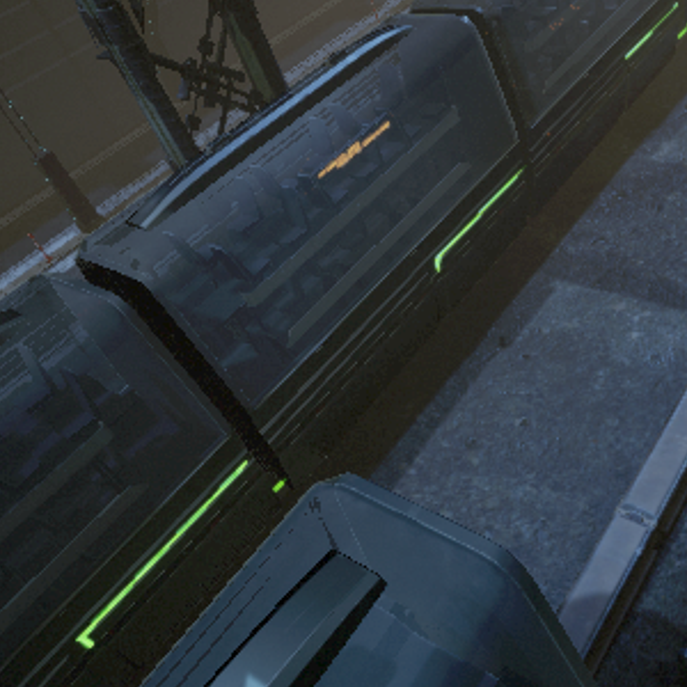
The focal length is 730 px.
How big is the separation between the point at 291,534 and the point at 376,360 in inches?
140

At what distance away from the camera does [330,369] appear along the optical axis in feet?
41.9

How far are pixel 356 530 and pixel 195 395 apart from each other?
4528 millimetres

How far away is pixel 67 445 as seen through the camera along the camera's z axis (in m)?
11.2

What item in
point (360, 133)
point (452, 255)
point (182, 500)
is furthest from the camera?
point (452, 255)

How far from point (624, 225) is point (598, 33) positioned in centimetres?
456

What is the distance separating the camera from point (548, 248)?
17085mm

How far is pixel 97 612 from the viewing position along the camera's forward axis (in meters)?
10.7

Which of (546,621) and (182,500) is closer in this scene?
(546,621)

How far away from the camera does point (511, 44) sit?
52.7 feet

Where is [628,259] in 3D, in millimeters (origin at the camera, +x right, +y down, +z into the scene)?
(6507, -1903, 15764)

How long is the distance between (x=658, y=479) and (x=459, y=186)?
7324mm

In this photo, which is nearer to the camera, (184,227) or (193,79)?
(193,79)

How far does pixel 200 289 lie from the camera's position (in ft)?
41.7

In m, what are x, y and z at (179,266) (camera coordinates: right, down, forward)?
(-2.63, -1.30, 13.11)

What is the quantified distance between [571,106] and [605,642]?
37.8 feet

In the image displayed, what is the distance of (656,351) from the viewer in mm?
13618

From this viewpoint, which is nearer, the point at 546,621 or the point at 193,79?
the point at 546,621

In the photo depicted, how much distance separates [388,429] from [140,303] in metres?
5.74

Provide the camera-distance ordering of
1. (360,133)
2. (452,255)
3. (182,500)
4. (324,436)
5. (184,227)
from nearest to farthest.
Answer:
(182,500)
(360,133)
(324,436)
(452,255)
(184,227)

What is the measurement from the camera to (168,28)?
28400 millimetres

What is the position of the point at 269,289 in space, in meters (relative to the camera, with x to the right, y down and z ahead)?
(-1.05, -0.83, 11.68)

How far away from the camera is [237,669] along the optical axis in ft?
16.7
